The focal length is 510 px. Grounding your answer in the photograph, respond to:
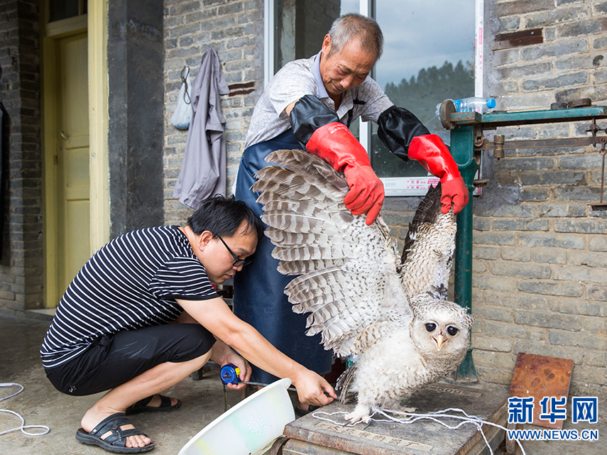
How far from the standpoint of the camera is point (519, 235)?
2918 mm

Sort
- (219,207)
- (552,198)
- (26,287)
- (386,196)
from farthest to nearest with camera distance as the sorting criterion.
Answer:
(26,287) → (386,196) → (552,198) → (219,207)

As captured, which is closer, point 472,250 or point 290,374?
point 290,374

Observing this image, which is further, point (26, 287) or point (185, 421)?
point (26, 287)

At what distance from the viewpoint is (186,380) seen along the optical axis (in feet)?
10.4

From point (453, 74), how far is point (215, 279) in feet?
6.42

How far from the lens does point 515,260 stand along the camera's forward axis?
2.93m

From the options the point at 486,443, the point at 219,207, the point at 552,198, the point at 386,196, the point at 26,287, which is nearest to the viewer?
the point at 486,443

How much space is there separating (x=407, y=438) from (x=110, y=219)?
9.91 ft

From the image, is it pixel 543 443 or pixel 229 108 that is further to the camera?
pixel 229 108

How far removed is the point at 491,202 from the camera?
2975 mm

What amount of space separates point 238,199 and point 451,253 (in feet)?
3.34

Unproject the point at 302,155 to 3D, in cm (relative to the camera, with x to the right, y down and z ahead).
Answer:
(0, -26, 186)

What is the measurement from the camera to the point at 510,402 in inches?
86.2

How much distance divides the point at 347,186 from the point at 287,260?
1.23 feet

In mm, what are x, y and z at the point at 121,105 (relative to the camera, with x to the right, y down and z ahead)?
(-1388, -932, 3860)

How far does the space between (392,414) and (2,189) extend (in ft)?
14.9

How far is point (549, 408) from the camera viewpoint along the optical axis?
102 inches

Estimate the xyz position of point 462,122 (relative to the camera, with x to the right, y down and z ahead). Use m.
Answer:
(0.75, -0.49, 2.39)

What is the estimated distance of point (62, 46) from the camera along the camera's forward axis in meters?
5.04

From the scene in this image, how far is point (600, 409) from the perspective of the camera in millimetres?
2708

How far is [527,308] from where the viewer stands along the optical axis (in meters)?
2.91

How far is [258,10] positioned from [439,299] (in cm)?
262
